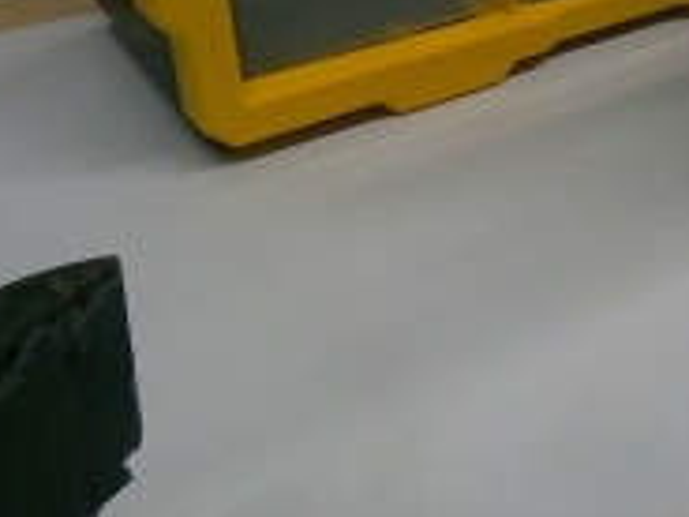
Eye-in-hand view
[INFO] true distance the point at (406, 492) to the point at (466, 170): 13.5 cm
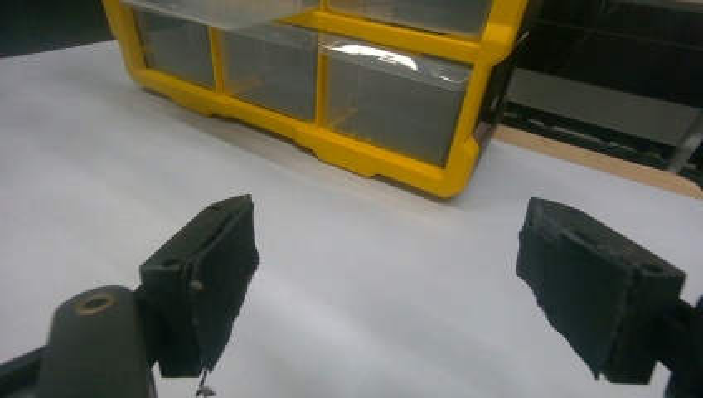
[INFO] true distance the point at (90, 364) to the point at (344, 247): 19.2 cm
